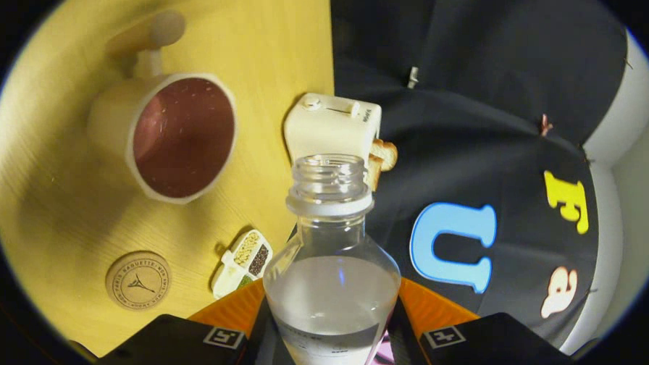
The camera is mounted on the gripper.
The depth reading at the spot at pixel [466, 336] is 5.5 centimeters.
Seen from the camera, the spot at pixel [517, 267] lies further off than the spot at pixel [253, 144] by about 19.2 centimeters.
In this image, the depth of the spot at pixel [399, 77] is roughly 92.9 centimeters.
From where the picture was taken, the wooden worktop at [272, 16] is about 26.1 centimeters away.
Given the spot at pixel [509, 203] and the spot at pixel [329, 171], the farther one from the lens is the spot at pixel [509, 203].
